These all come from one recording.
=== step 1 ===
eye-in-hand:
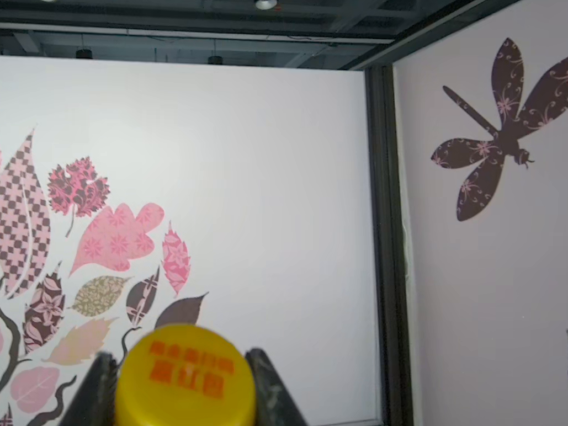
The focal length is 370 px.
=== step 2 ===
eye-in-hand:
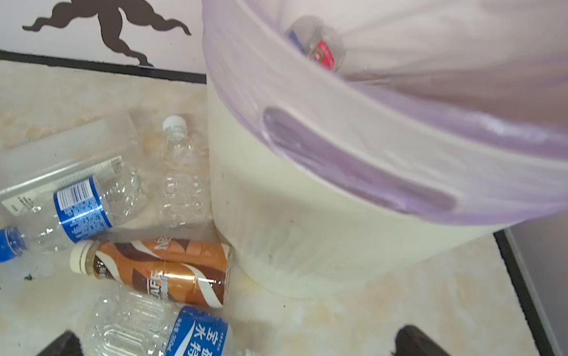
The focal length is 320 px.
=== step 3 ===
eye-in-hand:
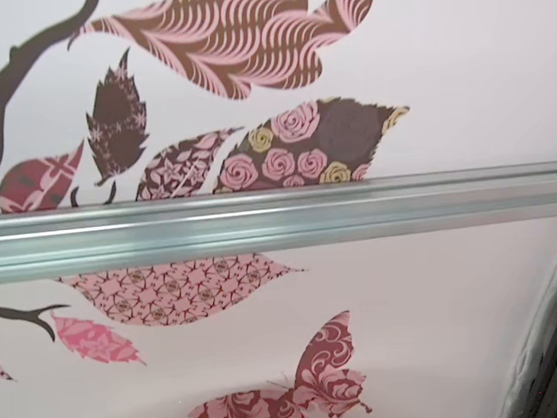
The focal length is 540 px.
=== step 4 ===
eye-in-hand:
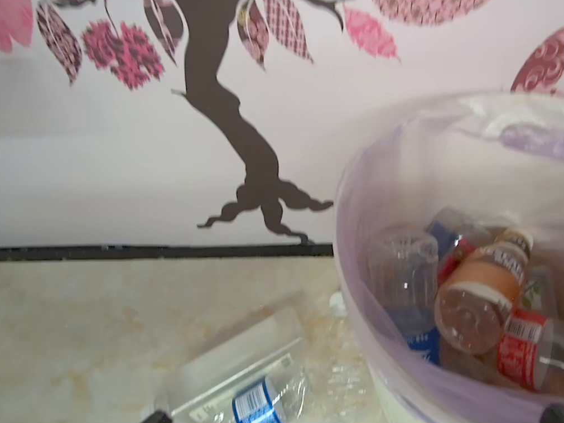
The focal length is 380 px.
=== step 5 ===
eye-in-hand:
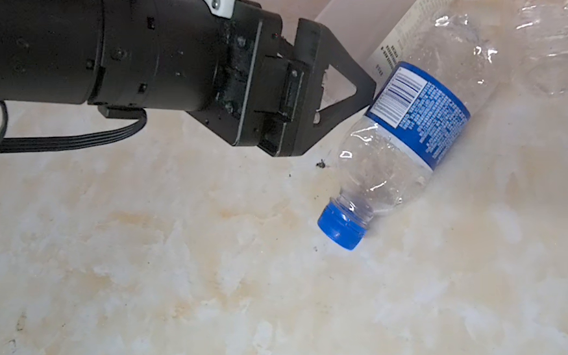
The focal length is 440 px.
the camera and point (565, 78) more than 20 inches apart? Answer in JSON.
{"value": false}

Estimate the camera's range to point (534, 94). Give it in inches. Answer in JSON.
{"value_in": 10.5}

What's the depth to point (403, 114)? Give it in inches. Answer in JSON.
{"value_in": 9.9}

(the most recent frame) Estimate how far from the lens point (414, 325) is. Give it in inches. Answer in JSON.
{"value_in": 10.6}

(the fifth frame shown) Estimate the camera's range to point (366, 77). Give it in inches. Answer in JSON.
{"value_in": 10.2}

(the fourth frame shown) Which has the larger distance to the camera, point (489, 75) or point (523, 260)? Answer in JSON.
{"value": "point (489, 75)"}

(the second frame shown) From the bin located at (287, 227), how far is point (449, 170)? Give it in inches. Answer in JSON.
{"value_in": 4.6}

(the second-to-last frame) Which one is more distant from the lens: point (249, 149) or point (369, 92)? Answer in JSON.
{"value": "point (249, 149)"}

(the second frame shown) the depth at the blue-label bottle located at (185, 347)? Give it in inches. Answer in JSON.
{"value_in": 10.6}

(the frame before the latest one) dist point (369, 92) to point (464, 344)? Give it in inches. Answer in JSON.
{"value_in": 11.6}

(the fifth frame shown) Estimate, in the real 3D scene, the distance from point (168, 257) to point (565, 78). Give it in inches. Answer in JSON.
{"value_in": 12.7}

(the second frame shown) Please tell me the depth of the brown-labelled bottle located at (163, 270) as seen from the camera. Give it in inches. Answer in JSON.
{"value_in": 11.7}

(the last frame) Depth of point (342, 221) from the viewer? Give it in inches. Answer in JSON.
{"value_in": 11.0}

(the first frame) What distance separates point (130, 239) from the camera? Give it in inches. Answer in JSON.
{"value_in": 19.8}

